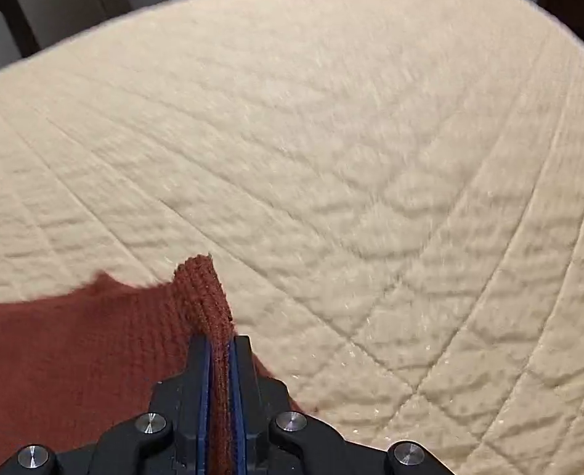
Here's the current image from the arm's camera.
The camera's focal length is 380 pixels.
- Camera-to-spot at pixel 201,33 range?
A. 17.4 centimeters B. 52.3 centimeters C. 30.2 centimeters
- C
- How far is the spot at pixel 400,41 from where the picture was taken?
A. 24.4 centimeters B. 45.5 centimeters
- A
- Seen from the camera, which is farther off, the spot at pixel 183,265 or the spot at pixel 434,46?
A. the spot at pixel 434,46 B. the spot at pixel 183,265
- A
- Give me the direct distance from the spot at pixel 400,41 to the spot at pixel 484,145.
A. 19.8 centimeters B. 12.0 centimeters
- B
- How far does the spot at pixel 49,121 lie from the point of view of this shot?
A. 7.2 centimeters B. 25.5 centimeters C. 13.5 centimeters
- B
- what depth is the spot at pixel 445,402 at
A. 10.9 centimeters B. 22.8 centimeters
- A
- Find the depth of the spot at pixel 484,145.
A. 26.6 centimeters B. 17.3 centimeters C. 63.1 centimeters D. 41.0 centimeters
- B
